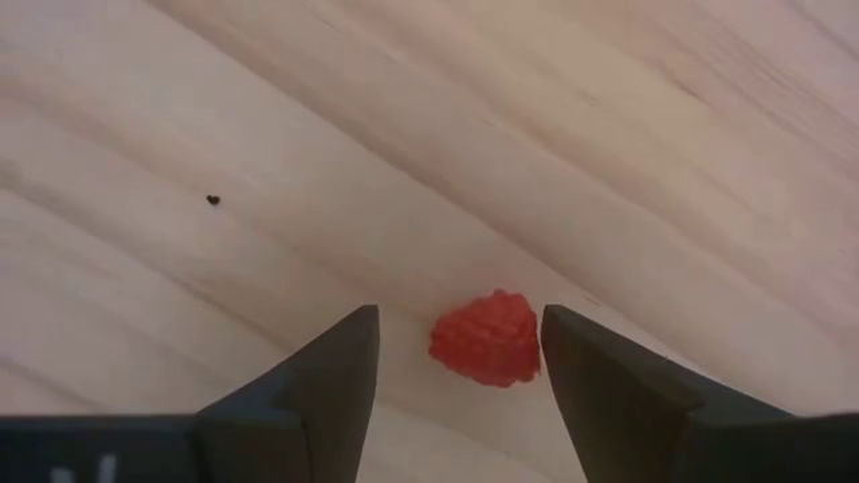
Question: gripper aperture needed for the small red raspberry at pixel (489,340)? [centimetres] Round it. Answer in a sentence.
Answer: The true width of the small red raspberry at pixel (489,340) is 3 centimetres.

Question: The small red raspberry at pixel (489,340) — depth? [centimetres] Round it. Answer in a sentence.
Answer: From the lens, the small red raspberry at pixel (489,340) is about 11 centimetres away.

